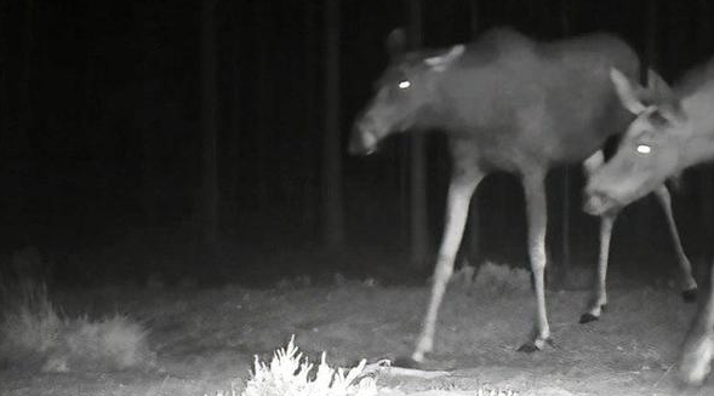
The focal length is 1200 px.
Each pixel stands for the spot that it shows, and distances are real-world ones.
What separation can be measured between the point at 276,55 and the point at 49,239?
1956 cm

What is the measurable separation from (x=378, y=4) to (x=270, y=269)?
820 inches

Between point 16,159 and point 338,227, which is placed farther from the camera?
point 16,159

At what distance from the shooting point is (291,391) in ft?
23.6

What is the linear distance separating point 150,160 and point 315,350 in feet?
127

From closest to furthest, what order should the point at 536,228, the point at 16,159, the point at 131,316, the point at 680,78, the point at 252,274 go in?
the point at 680,78 → the point at 536,228 → the point at 131,316 → the point at 252,274 → the point at 16,159

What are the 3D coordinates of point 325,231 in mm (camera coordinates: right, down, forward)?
(-607, 660, 23694)

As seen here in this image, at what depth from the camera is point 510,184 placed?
42.9m

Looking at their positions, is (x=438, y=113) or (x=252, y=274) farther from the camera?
(x=252, y=274)

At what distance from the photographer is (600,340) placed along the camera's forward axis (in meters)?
11.2

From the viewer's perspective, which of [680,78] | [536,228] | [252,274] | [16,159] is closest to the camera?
[680,78]

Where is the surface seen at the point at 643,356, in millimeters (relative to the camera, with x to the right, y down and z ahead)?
(2534, 1408, 10557)

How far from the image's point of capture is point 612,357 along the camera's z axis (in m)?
10.5

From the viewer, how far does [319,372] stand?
24.1 feet

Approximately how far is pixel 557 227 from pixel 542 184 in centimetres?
2375

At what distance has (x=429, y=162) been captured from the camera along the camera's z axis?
1614 inches

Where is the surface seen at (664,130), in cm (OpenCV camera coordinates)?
(231, -51, 887)

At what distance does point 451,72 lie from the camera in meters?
11.1

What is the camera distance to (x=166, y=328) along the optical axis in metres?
12.7

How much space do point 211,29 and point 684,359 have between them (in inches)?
729

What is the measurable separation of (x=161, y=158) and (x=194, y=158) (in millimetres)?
1774

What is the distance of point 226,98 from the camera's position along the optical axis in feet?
152

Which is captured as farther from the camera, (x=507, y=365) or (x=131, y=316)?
(x=131, y=316)
